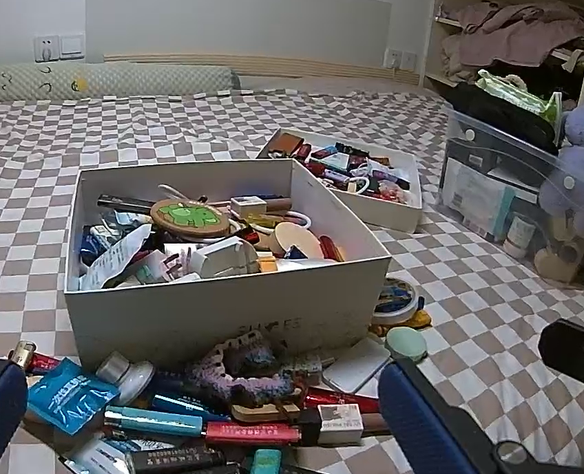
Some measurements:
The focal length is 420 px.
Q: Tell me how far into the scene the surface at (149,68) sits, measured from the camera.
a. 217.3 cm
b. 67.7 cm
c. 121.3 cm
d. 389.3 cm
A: c. 121.3 cm
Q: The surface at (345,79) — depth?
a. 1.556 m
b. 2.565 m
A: a. 1.556 m
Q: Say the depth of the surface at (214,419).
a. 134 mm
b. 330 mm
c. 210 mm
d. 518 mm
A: b. 330 mm
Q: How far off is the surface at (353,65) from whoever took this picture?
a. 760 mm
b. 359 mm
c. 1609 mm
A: c. 1609 mm
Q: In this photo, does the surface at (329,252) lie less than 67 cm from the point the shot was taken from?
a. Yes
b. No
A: a. Yes
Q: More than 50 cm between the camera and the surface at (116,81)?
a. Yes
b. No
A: a. Yes
